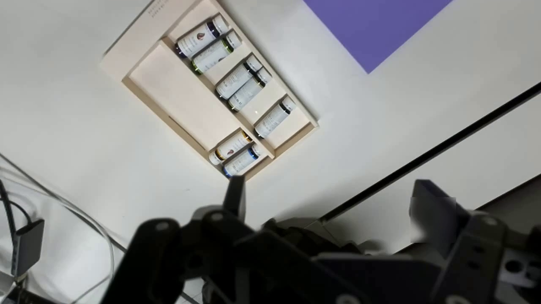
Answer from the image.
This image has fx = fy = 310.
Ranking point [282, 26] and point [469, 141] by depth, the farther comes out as point [469, 141].
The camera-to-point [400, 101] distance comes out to 50 cm.
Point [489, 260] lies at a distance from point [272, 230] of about 51 cm.
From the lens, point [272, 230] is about 58 cm away.
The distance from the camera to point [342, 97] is 50 cm.
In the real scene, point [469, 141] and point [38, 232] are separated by 80 cm, point to point.
